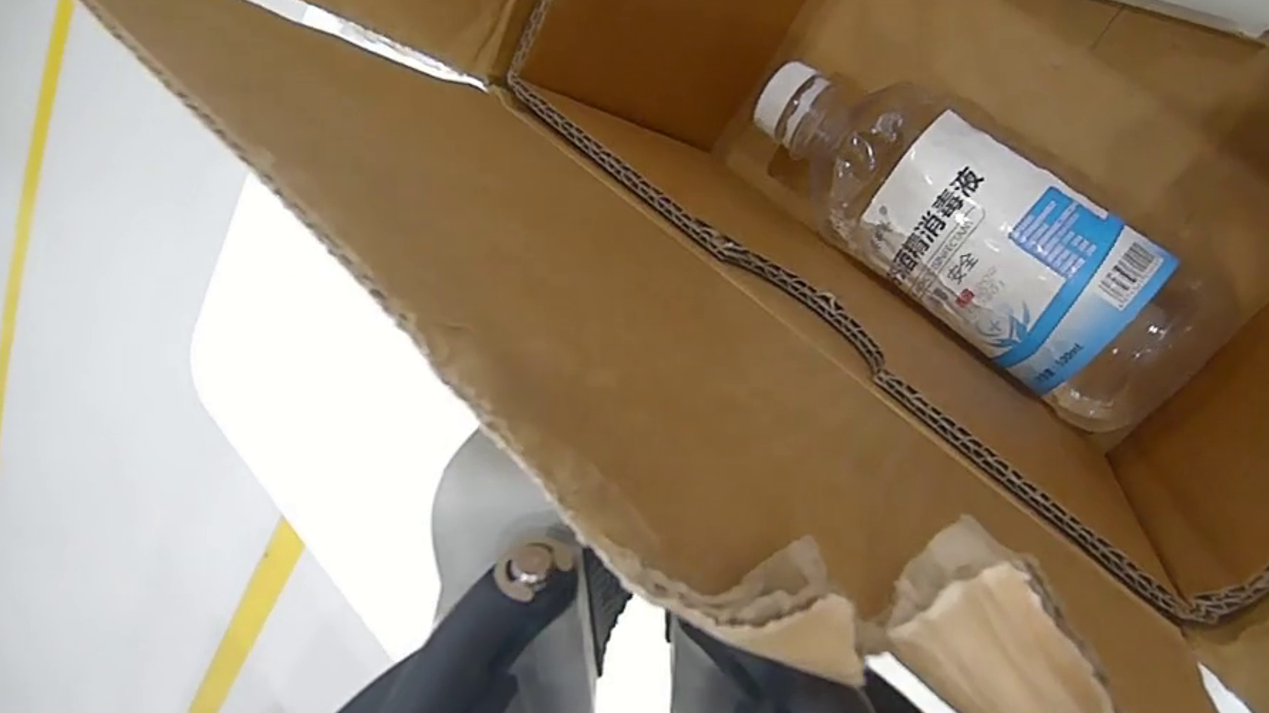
Q1. What depth does the camera see the blue-and-white label seen at (x=1028, y=270) at?
A1. 21.9 centimetres

Q2. What's the span of the blue-and-white label seen at (x=1028, y=270) along its longest direction?
A2. 9.0 centimetres

Q3. Planning a pinch grasp on the blue-and-white label seen at (x=1028, y=270): how wide is it?
A3. 5.7 centimetres

